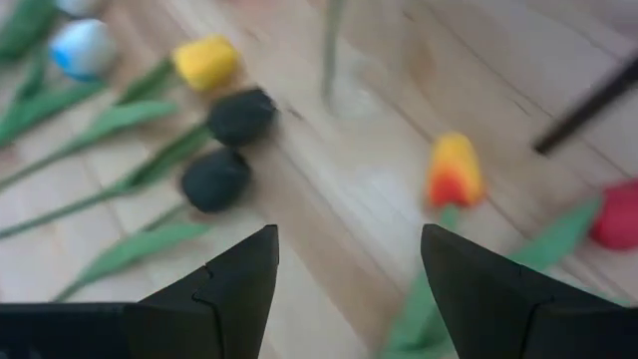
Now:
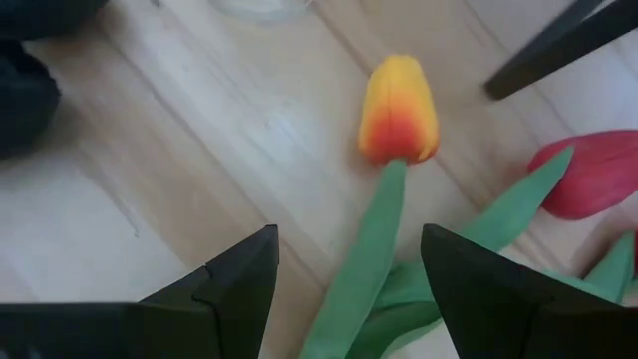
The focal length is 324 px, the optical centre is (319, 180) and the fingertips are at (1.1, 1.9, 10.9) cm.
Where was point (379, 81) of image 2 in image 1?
[437, 154]
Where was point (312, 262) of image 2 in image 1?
[396, 279]
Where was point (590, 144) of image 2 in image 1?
[626, 190]
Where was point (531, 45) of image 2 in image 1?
[571, 108]
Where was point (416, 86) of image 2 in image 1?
[463, 155]
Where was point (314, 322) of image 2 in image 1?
[393, 319]
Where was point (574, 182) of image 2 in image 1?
[610, 220]
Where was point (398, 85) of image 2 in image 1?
[449, 156]
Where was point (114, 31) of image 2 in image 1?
[275, 136]
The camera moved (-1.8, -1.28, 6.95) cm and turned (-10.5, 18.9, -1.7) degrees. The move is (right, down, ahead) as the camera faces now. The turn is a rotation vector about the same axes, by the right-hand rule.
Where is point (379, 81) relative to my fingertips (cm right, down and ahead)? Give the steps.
In image 1: (437, 154)
Lens distortion: small
Without the rotation = (437, 154) rotated by (10.5, -18.9, 1.7) degrees = (328, 98)
Parallax in x = 328 - 379 = -51 px
Pixels from centre = 328 - 319 = 9 px
Depth = (focal length * move right - pixels from centre * move ahead) / parallax = (324 * (-1.8) - 9 * 6.95) / (-51) = (-583.2 - 62.55) / (-51) = -645.75 / (-51) = 12.7 cm
Right of the camera = (x - centre x) * depth / focal length = (379 - 319) * 12.7 / 324 = 2.4 cm
Down from the camera = (y - centre y) * depth / focal length = (81 - 180) * 12.7 / 324 = -3.9 cm
Offset = (right, down, depth) - fingertips = (2.4, -3.9, 12.7) - (1.1, 1.9, 10.9) = (1.3, -5.8, 1.8) cm
If I closed now, would that point be between the fingertips? no
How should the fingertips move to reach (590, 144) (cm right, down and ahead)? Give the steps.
In image 1: (626, 190)
Lens distortion: small
Without the rotation = (626, 190) rotated by (10.5, -18.9, 1.7) degrees = (469, 140)
Parallax in x = 469 - 590 = -121 px
Pixels from centre = 469 - 319 = 150 px
Depth = (focal length * move right - pixels from centre * move ahead) / parallax = (324 * (-1.8) - 150 * 6.95) / (-121) = (-583.2 - 1042.5) / (-121) = -1625.7 / (-121) = 13.4 cm
Right of the camera: about 11.4 cm
Down from the camera: about -1.5 cm
Offset = (right, down, depth) - fingertips = (11.4, -1.5, 13.4) - (1.1, 1.9, 10.9) = (10.3, -3.4, 2.5) cm
If I closed now, would that point be between the fingertips? no
